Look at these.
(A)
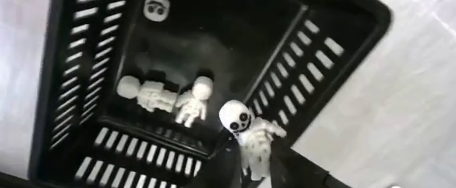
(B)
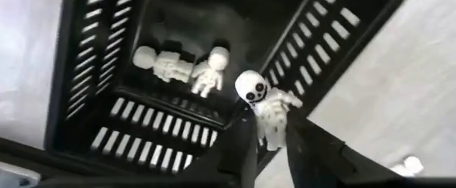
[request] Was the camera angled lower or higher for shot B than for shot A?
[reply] lower
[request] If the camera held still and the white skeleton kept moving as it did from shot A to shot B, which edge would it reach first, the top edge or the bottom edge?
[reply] the top edge
